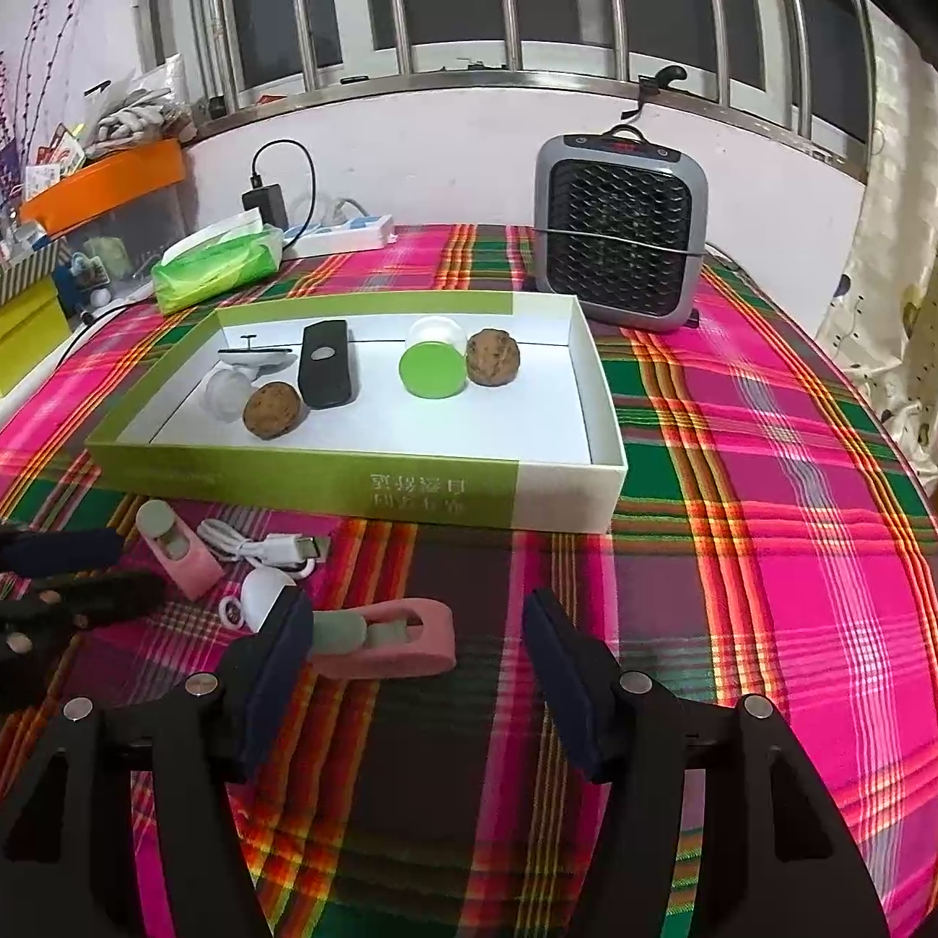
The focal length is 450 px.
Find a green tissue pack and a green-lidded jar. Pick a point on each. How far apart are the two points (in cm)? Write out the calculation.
Green tissue pack: at (216, 266), depth: about 37.8 cm
Green-lidded jar: at (432, 367), depth: about 21.2 cm
Offset across the image: about 26.3 cm
Depth offset = 37.8 - 21.2 = 16.6 cm
Straight-line distance = sqrt(offset across the image^2 + depth offset^2) = sqrt(26.3^2 + 16.6^2) = 31.1 cm
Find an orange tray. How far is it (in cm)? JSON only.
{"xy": [105, 179], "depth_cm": 36.9}
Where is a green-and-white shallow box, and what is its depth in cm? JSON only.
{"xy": [490, 491], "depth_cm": 15.0}
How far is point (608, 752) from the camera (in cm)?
6.2
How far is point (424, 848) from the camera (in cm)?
9.1
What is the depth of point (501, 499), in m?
0.15
